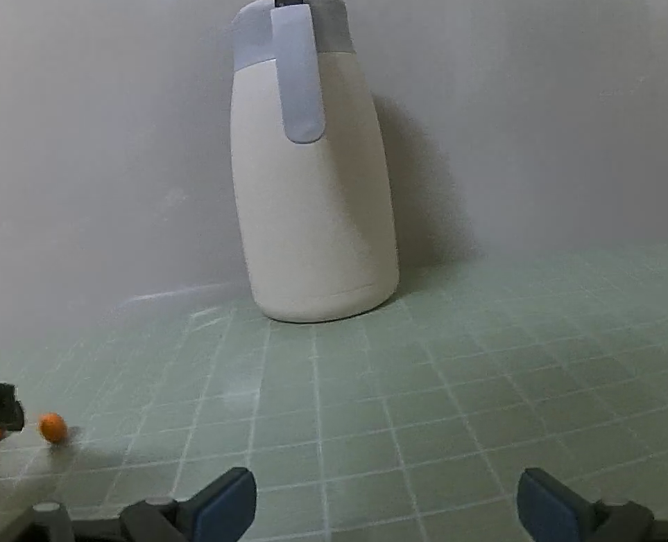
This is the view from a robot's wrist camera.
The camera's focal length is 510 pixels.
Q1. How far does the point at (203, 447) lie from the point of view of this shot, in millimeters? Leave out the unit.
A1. 257

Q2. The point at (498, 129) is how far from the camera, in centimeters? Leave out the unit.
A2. 50.5

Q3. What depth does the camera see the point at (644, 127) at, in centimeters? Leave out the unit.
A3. 50.1

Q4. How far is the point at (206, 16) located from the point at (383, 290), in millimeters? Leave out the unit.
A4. 334

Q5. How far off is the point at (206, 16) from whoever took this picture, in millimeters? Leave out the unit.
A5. 475

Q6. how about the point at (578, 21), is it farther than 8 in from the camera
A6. Yes.

